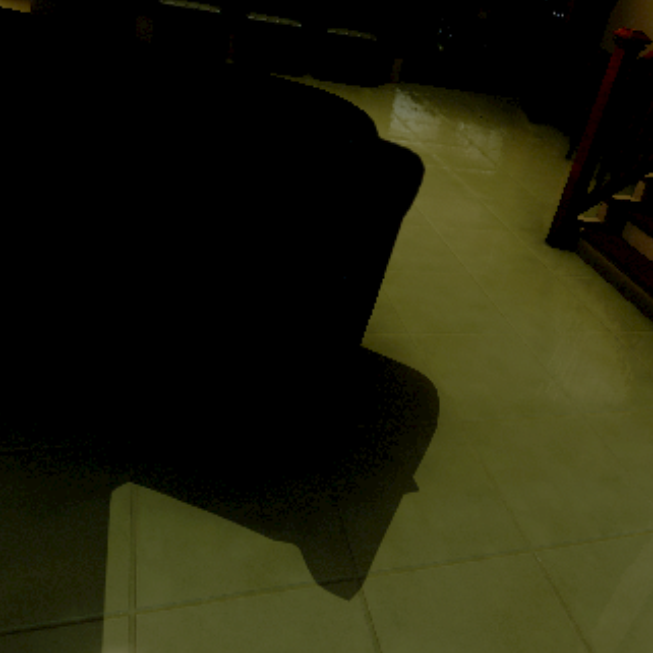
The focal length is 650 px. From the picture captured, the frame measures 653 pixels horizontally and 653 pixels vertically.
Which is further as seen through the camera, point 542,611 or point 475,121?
point 475,121

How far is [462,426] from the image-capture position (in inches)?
84.8

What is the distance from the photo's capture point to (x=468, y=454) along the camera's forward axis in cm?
205

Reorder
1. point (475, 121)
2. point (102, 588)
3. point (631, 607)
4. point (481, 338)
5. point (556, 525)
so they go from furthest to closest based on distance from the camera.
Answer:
point (475, 121), point (481, 338), point (556, 525), point (631, 607), point (102, 588)

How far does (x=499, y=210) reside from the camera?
12.7 feet

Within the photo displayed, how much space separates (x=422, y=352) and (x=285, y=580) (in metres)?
1.09

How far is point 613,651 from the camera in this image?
5.12 ft

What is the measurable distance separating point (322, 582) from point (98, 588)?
0.49m

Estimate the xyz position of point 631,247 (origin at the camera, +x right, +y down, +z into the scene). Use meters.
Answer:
(1.66, -0.43, 3.34)

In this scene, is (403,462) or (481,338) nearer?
(403,462)

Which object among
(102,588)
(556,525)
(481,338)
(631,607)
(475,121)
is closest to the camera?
(102,588)

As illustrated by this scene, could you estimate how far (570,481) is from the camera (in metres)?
2.01

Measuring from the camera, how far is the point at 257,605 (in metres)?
1.55

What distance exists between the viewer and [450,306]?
2.80m

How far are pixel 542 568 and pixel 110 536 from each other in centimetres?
108

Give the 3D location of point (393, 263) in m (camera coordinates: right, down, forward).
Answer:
(0.33, -0.31, 3.05)

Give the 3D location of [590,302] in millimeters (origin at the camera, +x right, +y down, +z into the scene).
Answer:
(1301, -123, 3056)

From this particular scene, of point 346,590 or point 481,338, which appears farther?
point 481,338

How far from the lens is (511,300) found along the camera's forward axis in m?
2.94

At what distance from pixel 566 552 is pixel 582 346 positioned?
1141 mm

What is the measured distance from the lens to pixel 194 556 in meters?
1.63

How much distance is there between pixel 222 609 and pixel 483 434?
39.0 inches

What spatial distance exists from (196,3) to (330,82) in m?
1.32
